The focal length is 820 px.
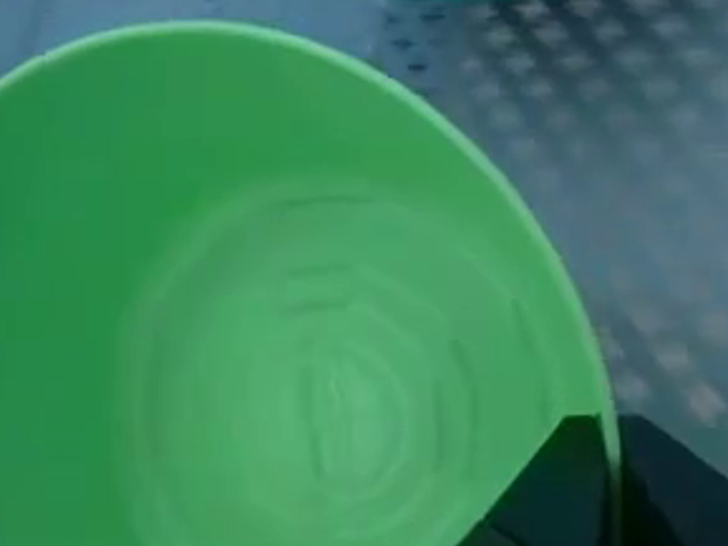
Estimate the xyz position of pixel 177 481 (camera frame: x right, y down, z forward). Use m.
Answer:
(-0.033, 0.038, 0.154)

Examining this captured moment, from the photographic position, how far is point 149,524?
154mm

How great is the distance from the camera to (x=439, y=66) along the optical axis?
0.751ft

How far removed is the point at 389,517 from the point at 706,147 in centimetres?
10.6

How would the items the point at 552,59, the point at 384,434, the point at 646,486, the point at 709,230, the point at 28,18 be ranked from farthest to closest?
the point at 28,18 → the point at 552,59 → the point at 709,230 → the point at 384,434 → the point at 646,486

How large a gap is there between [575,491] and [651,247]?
10.9 cm

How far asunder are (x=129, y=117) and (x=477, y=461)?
76mm

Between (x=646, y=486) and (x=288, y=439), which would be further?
(x=288, y=439)

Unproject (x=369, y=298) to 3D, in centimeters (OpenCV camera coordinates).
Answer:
(0.1, 0.4, 14.1)

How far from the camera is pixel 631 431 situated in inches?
3.70

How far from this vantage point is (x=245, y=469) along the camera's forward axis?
151 millimetres

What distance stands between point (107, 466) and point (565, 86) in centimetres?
13.4

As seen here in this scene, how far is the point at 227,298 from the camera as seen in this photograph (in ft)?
0.49

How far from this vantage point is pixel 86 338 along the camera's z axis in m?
0.15

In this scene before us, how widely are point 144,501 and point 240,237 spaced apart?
5.1 centimetres

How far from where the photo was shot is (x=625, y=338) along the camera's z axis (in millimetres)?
171

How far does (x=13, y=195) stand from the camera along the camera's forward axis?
0.454 ft

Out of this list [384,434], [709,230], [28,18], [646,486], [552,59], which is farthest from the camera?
[28,18]

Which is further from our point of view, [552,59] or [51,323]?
[552,59]

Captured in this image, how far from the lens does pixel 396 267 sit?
138 mm

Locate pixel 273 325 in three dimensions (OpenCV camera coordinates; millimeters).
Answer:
(-15, 9, 148)

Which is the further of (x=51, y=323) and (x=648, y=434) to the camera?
(x=51, y=323)

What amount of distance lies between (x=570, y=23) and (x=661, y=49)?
0.091ft
